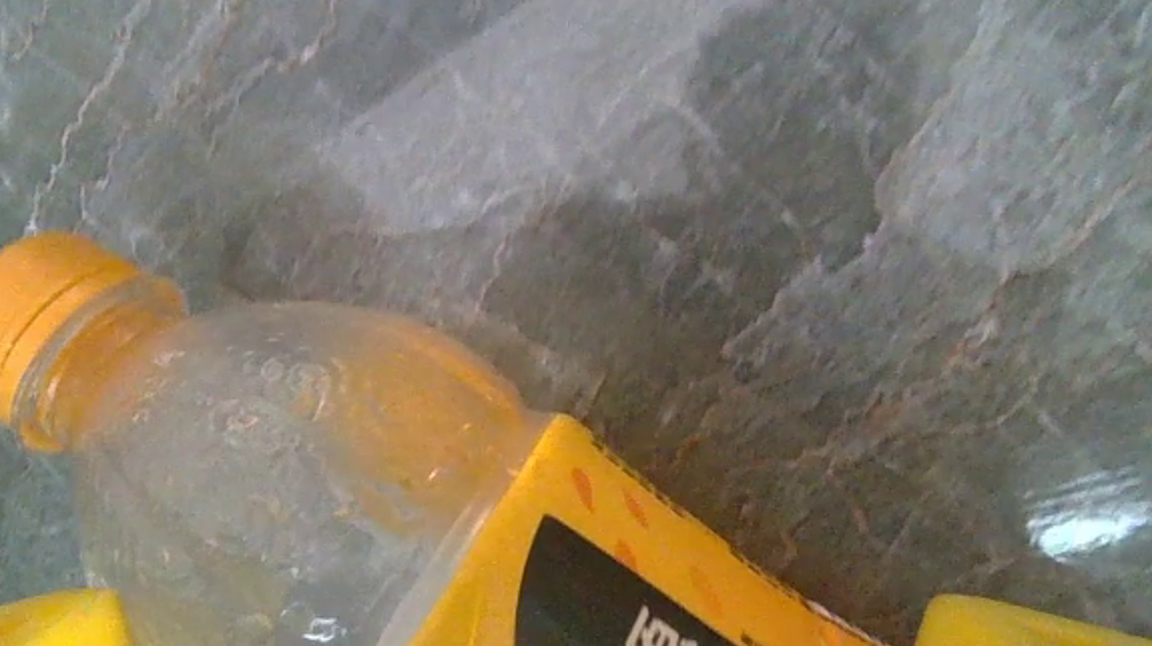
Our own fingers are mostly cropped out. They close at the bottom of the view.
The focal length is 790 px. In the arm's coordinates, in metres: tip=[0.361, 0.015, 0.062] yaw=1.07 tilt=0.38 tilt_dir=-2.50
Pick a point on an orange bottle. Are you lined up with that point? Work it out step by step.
Orange bottle: at (476, 622)
Spot straight below the gripper: (527, 629)
Gap right in the image: about -0.002 m
Gap up in the image: about 0.007 m
Image right, in the arm's axes = (cos(yaw), sin(yaw)) = (cos(1.07), sin(1.07)) = (0.480, 0.877)
Image up, in the arm's axes = (-sin(yaw), cos(yaw)) = (-0.877, 0.480)
Move = gap right * image right + gap up * image up = -0.002 * (0.480, 0.877) + 0.007 * (-0.877, 0.480) = (-0.007, 0.002) m
Target = tip + move = (0.361, 0.015) + (-0.007, 0.002) = (0.354, 0.017) m
Length of the move = sqrt((-0.007)^2 + 0.002^2) = 0.007 m
Lined up (within 0.02 m)? 0.007 < 0.02, so yes
